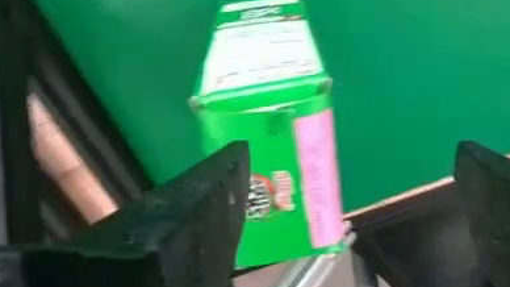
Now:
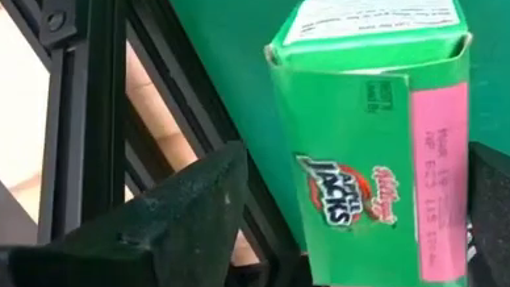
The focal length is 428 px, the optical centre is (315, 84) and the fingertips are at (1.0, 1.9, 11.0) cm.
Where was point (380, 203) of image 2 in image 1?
[281, 196]
